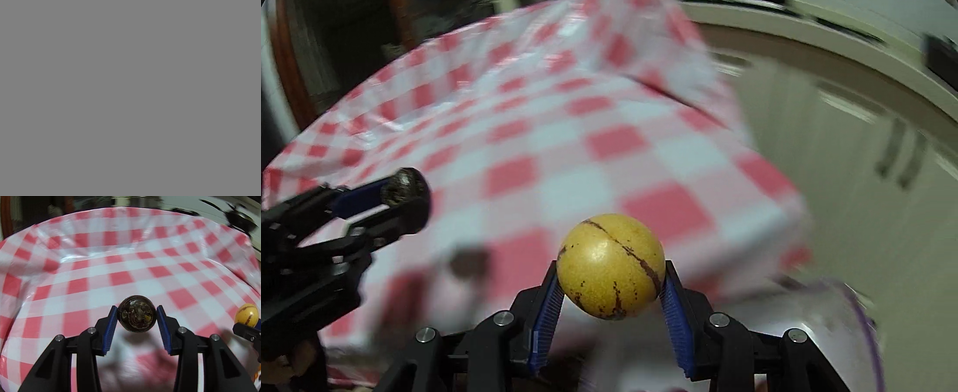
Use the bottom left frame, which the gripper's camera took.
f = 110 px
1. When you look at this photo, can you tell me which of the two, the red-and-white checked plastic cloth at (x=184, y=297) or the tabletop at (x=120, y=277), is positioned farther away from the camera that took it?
The tabletop lies farther out.
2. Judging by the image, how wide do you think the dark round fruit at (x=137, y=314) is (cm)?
3.8 cm wide.
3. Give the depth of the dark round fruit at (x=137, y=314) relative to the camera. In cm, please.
About 10.2 cm from the camera.
